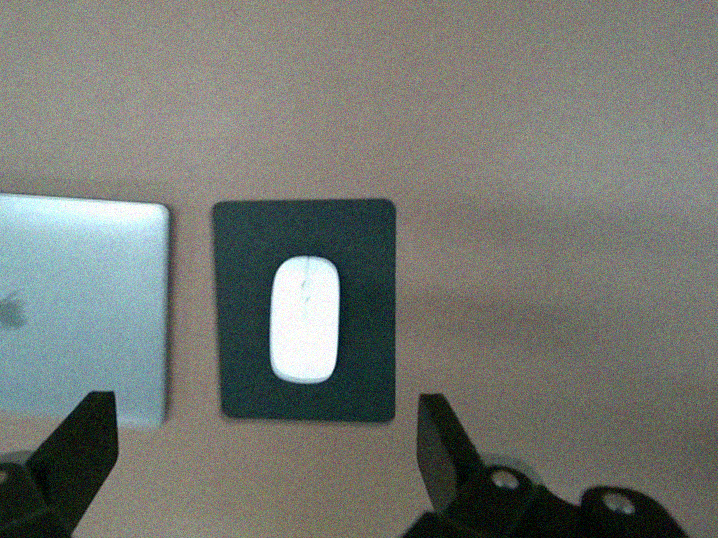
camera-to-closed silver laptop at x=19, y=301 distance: 18.8 inches
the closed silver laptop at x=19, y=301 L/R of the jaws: Left
